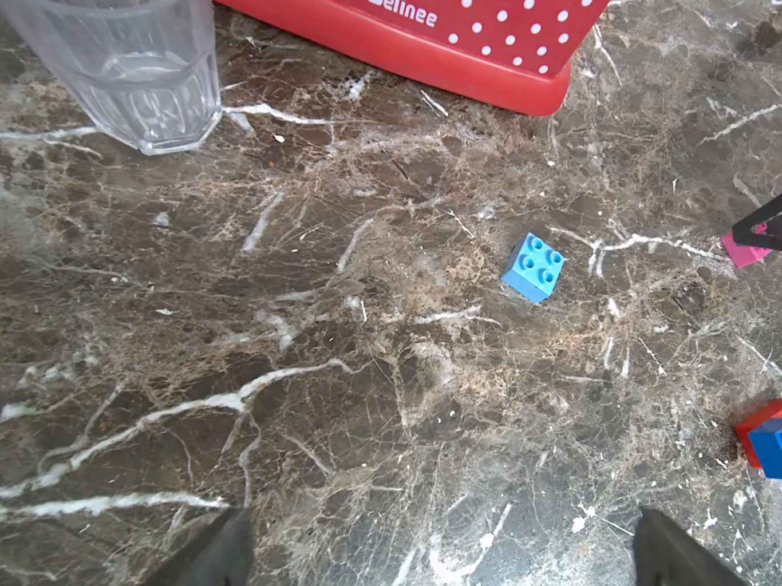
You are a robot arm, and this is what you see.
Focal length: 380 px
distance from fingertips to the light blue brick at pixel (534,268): 8 inches
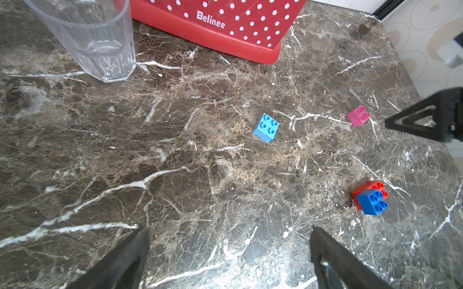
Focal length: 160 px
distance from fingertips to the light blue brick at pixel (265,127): 8 inches
